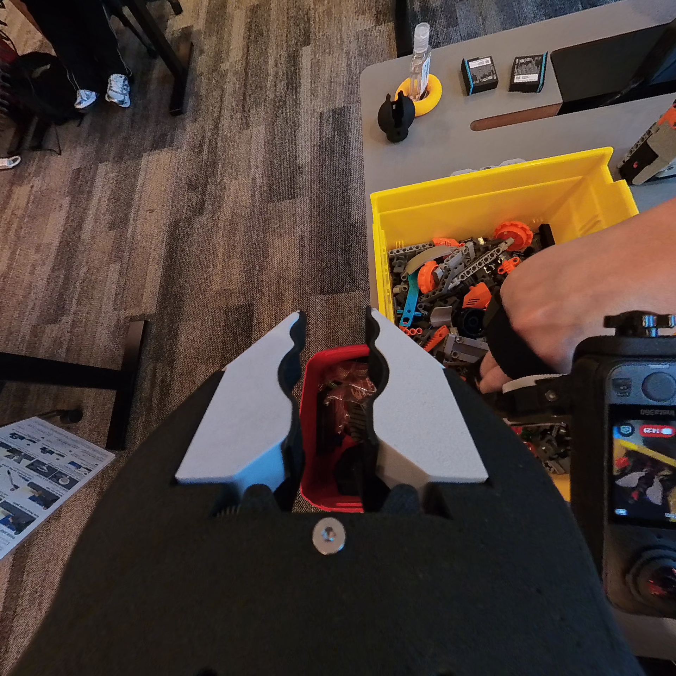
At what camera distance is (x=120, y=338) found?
4.367 ft

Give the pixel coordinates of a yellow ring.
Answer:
[429, 104]

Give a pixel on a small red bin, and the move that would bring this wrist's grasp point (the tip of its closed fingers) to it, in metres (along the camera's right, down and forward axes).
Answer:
[317,369], offset (-0.033, 0.066, 0.313)

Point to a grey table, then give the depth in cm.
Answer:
[457,135], 40.2 cm

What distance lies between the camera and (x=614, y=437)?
120mm

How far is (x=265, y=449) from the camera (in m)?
0.069

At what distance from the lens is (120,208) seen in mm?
1551

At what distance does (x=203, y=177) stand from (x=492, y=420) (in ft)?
5.955

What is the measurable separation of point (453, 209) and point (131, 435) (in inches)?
56.66

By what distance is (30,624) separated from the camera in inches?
42.30

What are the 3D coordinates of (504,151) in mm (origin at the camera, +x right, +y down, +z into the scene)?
(224, -250, 381)

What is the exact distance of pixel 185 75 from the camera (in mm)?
1679

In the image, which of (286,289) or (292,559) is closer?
(292,559)

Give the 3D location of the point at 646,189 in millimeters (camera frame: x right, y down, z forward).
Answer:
(359, -173, 330)

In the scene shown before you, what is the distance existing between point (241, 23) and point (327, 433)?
8.336ft

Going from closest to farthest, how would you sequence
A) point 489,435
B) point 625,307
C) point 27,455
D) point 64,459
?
point 489,435, point 625,307, point 27,455, point 64,459

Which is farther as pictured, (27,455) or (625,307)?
(27,455)

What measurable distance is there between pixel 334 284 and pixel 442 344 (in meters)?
0.913

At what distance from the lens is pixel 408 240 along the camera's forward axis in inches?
13.79

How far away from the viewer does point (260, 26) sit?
1709 mm

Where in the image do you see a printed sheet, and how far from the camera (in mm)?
(40, 471), 791 mm
